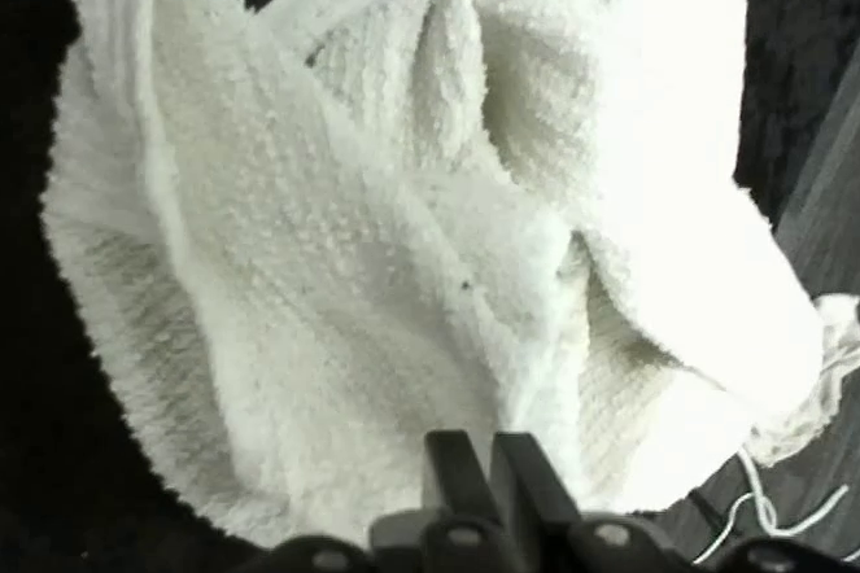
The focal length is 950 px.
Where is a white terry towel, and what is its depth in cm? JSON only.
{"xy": [406, 227], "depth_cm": 19.1}
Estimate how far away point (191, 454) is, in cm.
22.8
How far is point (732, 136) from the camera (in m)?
0.30
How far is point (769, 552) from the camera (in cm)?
12.2
